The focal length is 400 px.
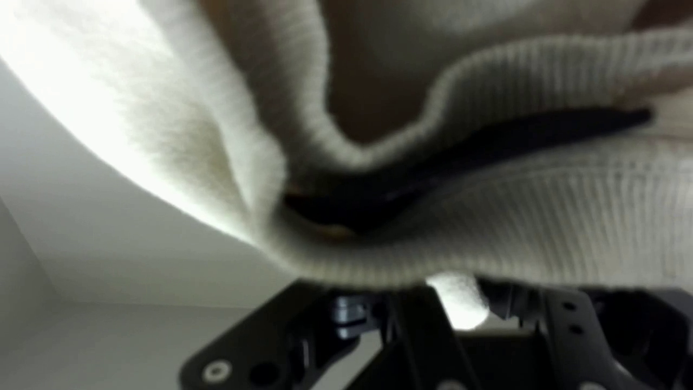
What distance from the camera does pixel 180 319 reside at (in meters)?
1.016

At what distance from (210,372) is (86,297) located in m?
1.245

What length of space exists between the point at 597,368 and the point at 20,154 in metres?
1.126

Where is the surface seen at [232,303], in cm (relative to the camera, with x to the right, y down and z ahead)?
(-29.2, 26.8, 99.4)

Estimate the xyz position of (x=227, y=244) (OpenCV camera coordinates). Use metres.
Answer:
(-0.276, 0.110, 0.898)

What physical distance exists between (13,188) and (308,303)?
113.9 centimetres

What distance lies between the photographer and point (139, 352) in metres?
0.956

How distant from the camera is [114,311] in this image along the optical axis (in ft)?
3.464

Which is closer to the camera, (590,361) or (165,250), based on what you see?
(590,361)

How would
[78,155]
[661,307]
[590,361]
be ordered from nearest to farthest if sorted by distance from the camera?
[590,361], [661,307], [78,155]

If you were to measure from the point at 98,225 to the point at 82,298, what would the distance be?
29.4 cm

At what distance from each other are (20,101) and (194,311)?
60.3 centimetres

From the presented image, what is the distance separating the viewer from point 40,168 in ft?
2.920

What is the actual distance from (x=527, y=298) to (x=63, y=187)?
1066 mm

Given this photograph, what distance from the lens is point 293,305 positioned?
0.103 metres

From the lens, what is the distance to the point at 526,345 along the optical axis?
0.283 feet

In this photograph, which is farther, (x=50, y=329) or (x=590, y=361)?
(x=50, y=329)

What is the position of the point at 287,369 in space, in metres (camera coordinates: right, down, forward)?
(-0.013, 0.037, 0.084)

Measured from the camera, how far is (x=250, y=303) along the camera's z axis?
3.218 ft

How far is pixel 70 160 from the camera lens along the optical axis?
2.844 feet

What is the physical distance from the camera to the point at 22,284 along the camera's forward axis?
1007 mm

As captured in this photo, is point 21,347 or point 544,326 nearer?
point 544,326

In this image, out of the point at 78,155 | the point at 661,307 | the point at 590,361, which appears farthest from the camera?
the point at 78,155
